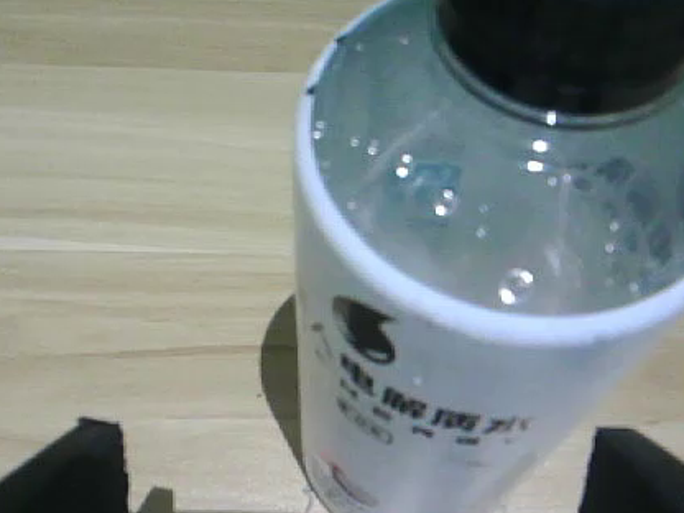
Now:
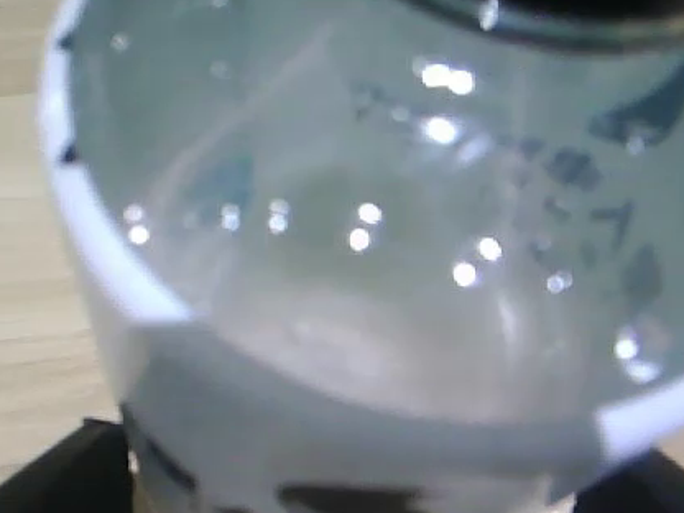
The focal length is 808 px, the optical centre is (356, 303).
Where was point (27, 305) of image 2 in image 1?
[263, 230]
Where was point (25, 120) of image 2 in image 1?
[265, 92]
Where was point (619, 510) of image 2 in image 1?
on the gripper
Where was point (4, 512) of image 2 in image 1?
on the gripper
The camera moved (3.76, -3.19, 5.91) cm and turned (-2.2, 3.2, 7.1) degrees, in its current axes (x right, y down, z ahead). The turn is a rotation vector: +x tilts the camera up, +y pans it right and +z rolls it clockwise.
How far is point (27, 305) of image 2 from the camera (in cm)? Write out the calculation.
In image 1: (263, 230)
Lens distortion: small
Corrected for the turn = (263, 230) rotated by (2.2, -3.2, -7.1) degrees = (206, 213)
Shift in x = 206 - 27 = 179 px
Pixels from centre = 206 - 356 = -150 px
Depth = (focal length * move right - pixels from centre * move ahead) / shift = (808 * 3.76 - (-150) * 5.91) / 179 = (3038.08 - (-886.5)) / 179 = 3924.58 / 179 = 21.9 cm
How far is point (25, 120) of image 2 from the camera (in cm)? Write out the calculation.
In image 1: (265, 92)
Lens distortion: small
Corrected for the turn = (265, 92) rotated by (2.2, -3.2, -7.1) degrees = (190, 73)
Shift in x = 190 - 25 = 165 px
Pixels from centre = 190 - 356 = -166 px
Depth = (focal length * move right - pixels from centre * move ahead) / shift = (808 * 3.76 - (-166) * 5.91) / 165 = (3038.08 - (-981.06)) / 165 = 4019.14 / 165 = 24.4 cm
